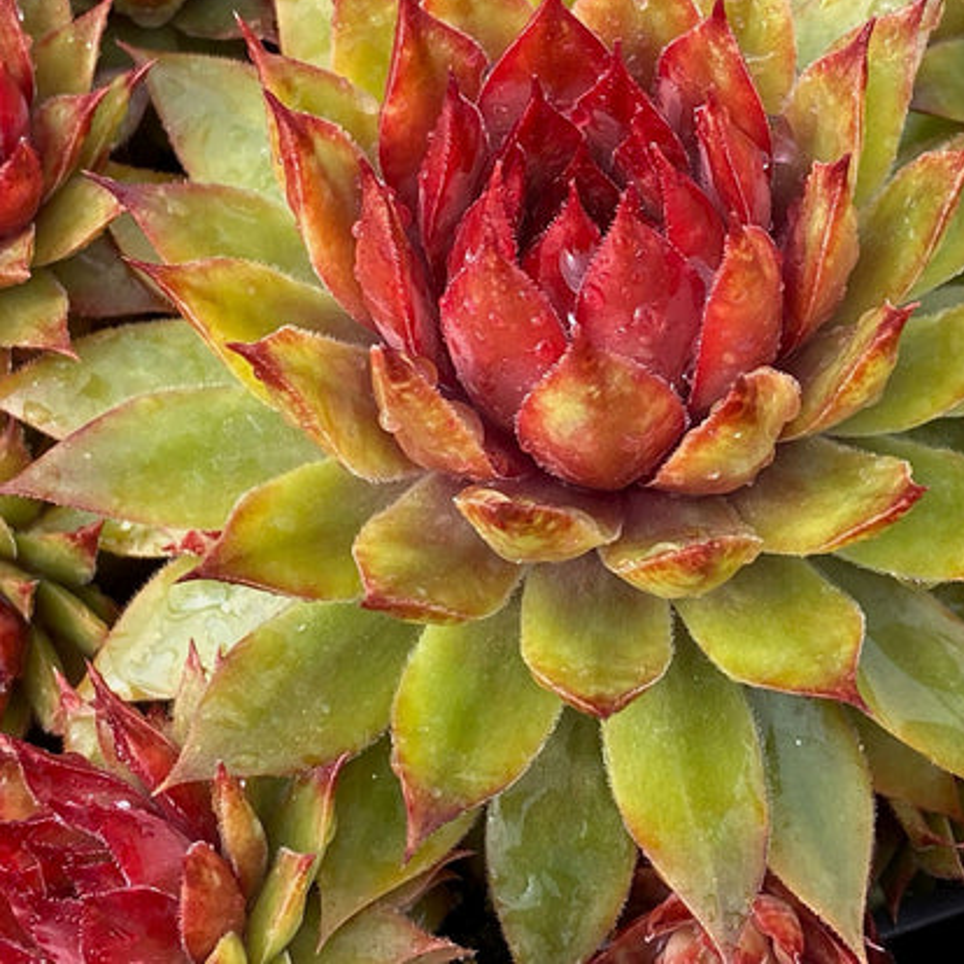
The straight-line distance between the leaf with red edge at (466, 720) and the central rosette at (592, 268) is 4.3cm.
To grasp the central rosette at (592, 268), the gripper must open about 4.6cm.
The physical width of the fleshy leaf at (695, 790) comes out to 1.3cm.
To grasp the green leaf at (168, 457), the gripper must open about 1.3cm.
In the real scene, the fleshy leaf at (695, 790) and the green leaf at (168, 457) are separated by 5.8cm, point to point.
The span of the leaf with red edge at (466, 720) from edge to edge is 1.4cm.
